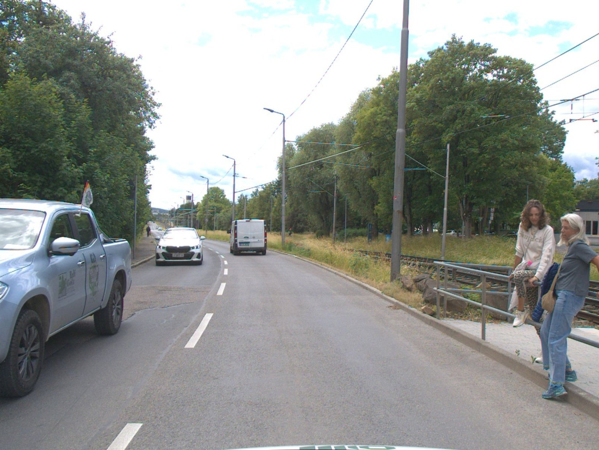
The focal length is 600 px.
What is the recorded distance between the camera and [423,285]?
1201 cm

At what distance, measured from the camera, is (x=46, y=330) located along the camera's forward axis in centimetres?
589

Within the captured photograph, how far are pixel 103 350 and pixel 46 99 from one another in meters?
16.0

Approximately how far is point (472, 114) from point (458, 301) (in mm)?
35411

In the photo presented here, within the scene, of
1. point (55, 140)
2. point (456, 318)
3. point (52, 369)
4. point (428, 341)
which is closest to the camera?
point (52, 369)

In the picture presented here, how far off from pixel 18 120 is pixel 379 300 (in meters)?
14.9

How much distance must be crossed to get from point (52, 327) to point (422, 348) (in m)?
4.43

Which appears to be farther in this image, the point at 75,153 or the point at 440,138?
the point at 440,138

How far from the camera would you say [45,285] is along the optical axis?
19.0 feet

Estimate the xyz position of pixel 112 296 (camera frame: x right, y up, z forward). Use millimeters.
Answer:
(-2593, -943, 8469)

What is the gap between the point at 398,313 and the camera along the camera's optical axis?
10.7 metres

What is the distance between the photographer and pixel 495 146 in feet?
141

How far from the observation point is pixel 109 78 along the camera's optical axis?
26643mm

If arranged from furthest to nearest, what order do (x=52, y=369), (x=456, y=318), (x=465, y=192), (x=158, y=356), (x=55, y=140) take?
(x=465, y=192), (x=55, y=140), (x=456, y=318), (x=158, y=356), (x=52, y=369)

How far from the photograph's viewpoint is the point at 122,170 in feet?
90.3

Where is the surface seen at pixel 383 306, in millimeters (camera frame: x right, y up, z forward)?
(1600, -1486, 11534)

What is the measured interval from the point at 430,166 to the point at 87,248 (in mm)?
46023

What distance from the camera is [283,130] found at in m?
39.9

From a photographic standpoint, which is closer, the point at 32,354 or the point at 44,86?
the point at 32,354

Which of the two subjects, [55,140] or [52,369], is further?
[55,140]

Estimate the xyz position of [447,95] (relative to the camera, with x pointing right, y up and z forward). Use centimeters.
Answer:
(1177, 981, 4755)

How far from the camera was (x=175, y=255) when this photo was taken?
25.3 m

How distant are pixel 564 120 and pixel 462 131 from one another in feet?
73.0
